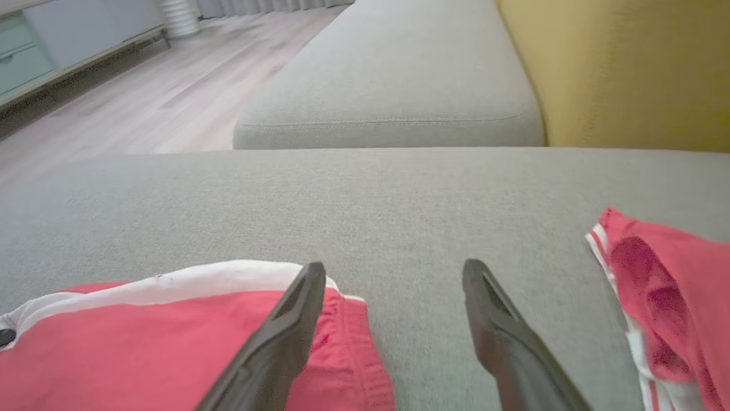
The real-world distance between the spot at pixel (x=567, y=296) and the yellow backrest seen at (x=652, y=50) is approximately 36 cm.
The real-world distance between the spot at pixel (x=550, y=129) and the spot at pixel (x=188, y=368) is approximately 59 cm.
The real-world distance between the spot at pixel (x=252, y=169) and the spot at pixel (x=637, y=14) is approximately 47 cm.
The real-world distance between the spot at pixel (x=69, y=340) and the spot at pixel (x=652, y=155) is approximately 53 cm.
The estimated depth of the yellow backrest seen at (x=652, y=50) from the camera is 38 cm.
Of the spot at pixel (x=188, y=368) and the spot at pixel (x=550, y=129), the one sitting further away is the spot at pixel (x=550, y=129).
